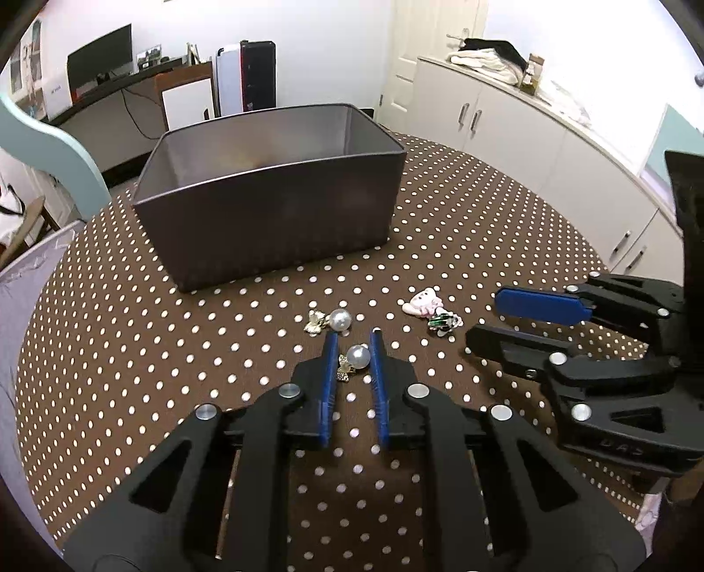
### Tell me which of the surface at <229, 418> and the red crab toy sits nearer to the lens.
Not found.

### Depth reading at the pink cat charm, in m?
0.146

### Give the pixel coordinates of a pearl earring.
<355, 357>

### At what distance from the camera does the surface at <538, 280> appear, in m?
0.173

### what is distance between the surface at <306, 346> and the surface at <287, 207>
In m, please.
0.068

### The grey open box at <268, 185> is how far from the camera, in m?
0.113

